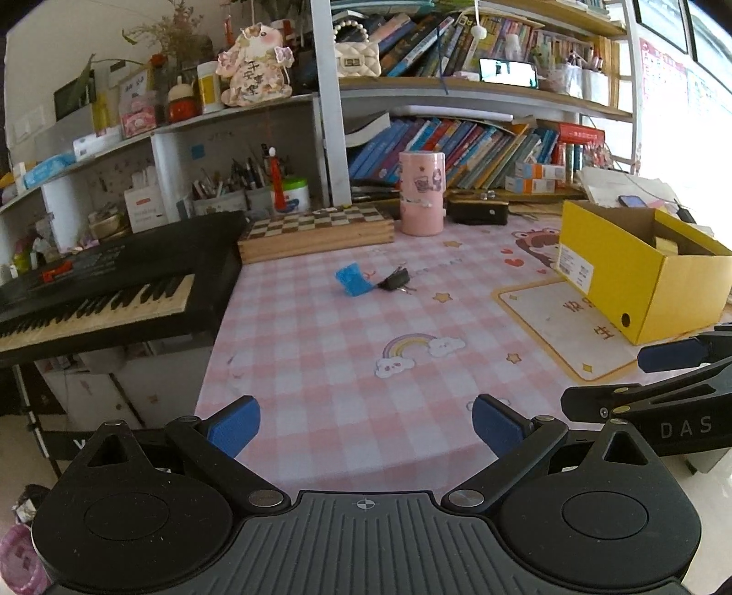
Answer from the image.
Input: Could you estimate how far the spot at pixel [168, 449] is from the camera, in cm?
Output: The spot at pixel [168, 449] sits about 7.9 cm away.
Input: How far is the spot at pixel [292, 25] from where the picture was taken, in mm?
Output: Approximately 560 mm.
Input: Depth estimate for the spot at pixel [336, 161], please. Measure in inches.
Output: 26.1 in or so.
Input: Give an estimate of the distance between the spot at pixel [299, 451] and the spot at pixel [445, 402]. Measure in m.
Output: The distance is about 0.131 m.
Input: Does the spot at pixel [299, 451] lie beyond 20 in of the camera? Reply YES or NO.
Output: NO
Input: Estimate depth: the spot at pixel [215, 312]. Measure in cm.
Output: That's 45.6 cm.
